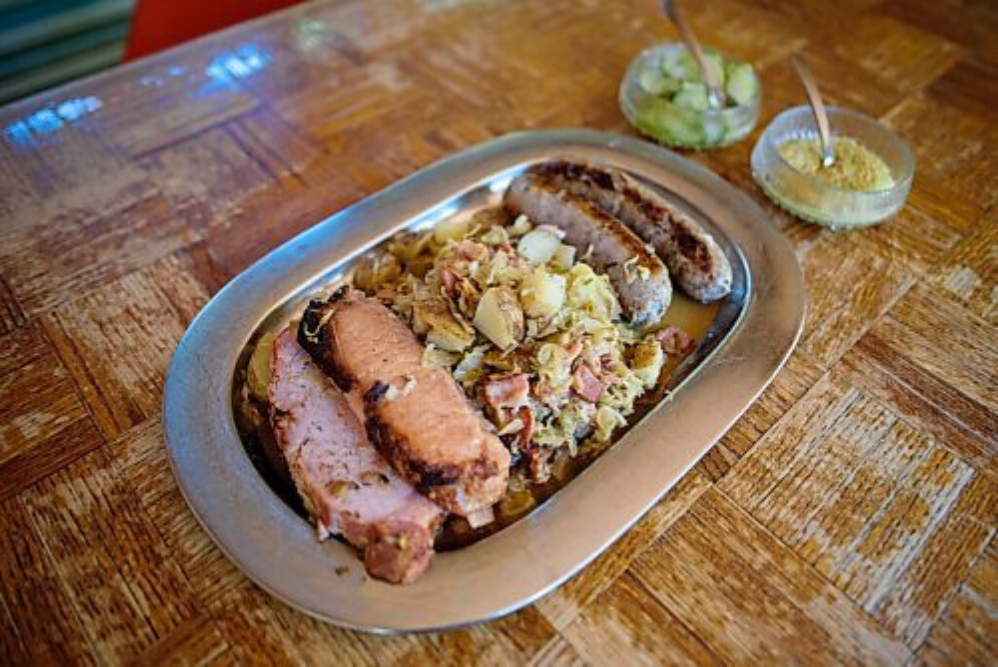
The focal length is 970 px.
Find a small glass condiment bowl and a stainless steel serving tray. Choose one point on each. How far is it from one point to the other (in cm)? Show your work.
Small glass condiment bowl: at (819, 190), depth ~ 56.1 cm
Stainless steel serving tray: at (577, 502), depth ~ 42.8 cm
Gap in the image plane ~ 21.8 cm
Depth gap = 56.1 - 42.8 = 13.3 cm
Distance = sqrt(gap in the image plane**2 + depth gap**2) = sqrt(21.8**2 + 13.3**2) = 25.5 cm
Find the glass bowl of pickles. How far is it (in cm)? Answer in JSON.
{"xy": [687, 98], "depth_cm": 62.2}
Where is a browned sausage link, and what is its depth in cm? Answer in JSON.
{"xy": [651, 224], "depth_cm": 52.2}
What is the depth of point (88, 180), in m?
0.582
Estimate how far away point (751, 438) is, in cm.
47.1
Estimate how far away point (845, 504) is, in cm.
44.9
